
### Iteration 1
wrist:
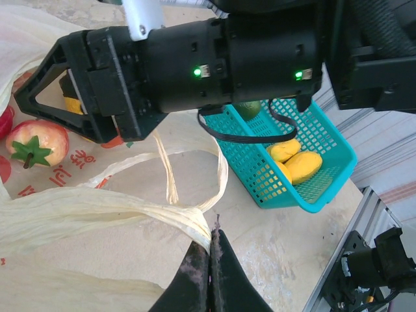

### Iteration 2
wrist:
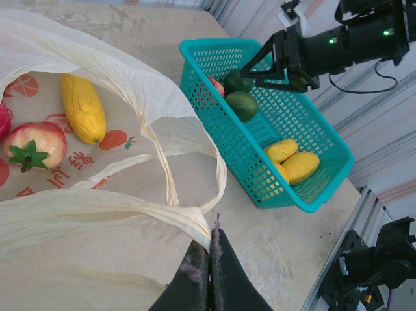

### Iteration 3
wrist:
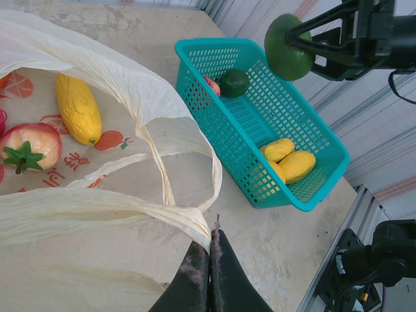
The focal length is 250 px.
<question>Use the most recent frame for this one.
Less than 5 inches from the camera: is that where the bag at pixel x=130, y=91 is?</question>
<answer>No.</answer>
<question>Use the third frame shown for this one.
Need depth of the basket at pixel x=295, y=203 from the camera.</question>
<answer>14.3 inches.</answer>
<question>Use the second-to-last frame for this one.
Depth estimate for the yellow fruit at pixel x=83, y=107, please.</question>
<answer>13.3 inches.</answer>
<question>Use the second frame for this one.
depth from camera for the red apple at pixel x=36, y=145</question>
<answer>10.8 inches.</answer>
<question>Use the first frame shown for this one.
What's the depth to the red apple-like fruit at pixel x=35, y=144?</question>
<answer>10.7 inches.</answer>
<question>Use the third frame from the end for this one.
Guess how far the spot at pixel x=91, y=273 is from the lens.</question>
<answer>11.1 inches.</answer>
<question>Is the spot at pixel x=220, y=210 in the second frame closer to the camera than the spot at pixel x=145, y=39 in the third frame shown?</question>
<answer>Yes.</answer>
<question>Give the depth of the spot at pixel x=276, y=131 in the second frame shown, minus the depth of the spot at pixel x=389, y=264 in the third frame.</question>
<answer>8.3 inches.</answer>
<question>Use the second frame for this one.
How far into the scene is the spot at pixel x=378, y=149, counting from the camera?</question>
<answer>26.0 inches.</answer>
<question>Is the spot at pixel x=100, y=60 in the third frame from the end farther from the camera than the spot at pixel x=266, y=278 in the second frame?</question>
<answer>No.</answer>
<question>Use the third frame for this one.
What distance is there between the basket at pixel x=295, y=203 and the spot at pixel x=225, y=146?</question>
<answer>5.7 inches.</answer>
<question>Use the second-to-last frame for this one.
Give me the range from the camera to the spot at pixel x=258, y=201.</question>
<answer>17.4 inches.</answer>
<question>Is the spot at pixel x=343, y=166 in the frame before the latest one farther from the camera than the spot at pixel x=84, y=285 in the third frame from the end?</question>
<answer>Yes.</answer>
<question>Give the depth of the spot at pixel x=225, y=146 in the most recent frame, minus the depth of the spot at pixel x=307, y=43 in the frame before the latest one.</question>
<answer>3.1 inches.</answer>
